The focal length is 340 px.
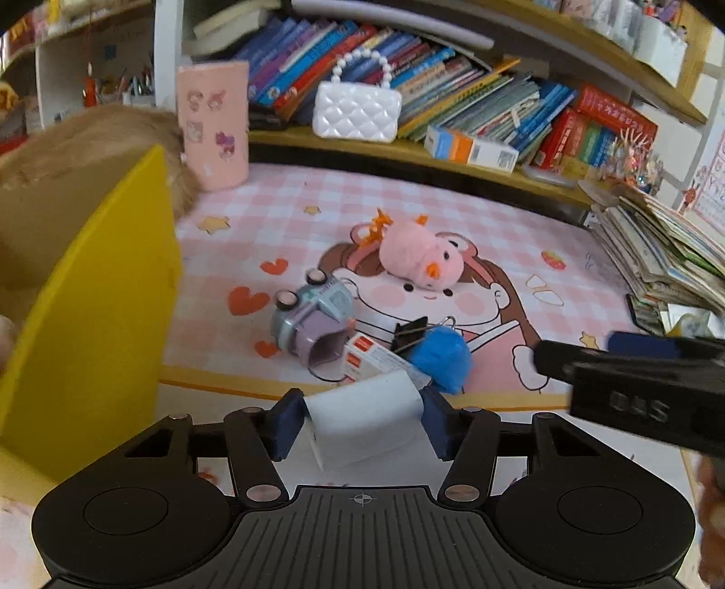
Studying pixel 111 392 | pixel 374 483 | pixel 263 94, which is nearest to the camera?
pixel 111 392

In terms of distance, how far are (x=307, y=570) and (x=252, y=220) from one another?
350 mm

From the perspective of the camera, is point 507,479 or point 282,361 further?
point 282,361

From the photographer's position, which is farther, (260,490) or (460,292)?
(460,292)

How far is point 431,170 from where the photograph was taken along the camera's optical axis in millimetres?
499

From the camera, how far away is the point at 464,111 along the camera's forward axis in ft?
1.536

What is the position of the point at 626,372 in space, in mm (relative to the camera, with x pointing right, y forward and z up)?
(99, 98, -23)

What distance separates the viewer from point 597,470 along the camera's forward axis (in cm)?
5.8

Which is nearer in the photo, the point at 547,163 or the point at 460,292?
the point at 460,292

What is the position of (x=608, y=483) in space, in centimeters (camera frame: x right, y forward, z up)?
(5.3, 5.3, -3.8)

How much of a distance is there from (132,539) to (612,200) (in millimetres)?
669

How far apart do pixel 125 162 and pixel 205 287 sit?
12.5 cm

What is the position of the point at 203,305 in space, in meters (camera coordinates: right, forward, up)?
(-0.128, 0.247, 0.005)

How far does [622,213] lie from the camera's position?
41.0cm

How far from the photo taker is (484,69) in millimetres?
419

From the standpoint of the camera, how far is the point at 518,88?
1.408ft

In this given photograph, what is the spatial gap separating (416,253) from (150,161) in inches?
8.50

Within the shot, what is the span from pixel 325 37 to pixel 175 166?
0.304m

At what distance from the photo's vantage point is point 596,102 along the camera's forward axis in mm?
429

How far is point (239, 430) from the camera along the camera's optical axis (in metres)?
0.087

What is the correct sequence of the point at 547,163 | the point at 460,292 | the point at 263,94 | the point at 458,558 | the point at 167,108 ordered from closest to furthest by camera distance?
the point at 458,558 < the point at 460,292 < the point at 167,108 < the point at 263,94 < the point at 547,163

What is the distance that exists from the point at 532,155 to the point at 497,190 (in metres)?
0.117

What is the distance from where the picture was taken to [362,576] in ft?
0.132
